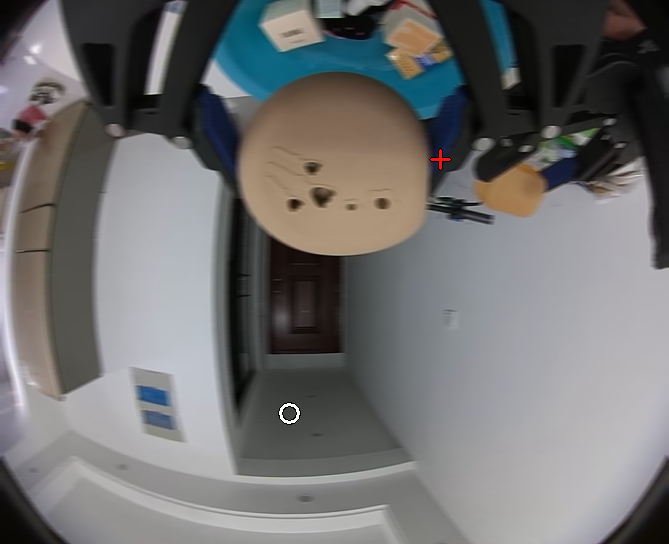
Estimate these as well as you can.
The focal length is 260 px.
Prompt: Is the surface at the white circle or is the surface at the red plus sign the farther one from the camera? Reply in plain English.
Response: Between the surface at the white circle and the surface at the red plus sign, the more distant from the lens is the surface at the white circle.

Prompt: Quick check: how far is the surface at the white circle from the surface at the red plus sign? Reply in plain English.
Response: The 3D distance between the surface at the white circle and the surface at the red plus sign comes to 113.0 inches.

